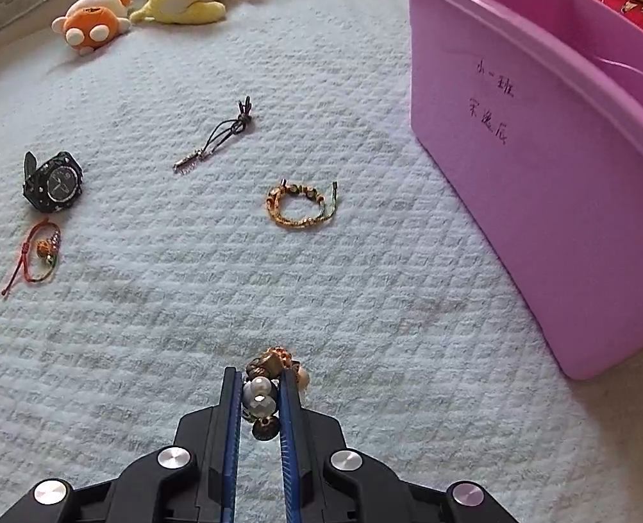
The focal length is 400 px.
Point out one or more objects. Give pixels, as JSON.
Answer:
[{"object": "beaded bracelet", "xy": [265, 387]}]

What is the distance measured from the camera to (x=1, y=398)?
227mm

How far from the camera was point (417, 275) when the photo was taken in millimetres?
295

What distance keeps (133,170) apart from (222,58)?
0.243m

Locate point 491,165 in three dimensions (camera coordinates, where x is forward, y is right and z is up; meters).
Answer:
(0.268, 0.127, 0.071)

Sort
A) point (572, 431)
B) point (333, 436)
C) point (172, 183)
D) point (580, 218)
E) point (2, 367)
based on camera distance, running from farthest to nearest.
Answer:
point (172, 183)
point (2, 367)
point (572, 431)
point (580, 218)
point (333, 436)

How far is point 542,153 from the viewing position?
205 mm

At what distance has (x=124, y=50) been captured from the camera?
22.10 inches

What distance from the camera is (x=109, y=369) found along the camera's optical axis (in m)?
0.247

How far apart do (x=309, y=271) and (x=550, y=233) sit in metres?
0.175

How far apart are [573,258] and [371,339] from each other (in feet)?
0.479

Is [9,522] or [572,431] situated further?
[572,431]

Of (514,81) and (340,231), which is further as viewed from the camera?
(340,231)

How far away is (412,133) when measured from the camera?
1.314ft

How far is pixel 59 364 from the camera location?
24.9cm

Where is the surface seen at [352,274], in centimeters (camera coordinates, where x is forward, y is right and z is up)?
(29.7, 2.4, -0.9)

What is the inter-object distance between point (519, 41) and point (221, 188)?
273 millimetres

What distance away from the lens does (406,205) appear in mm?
336
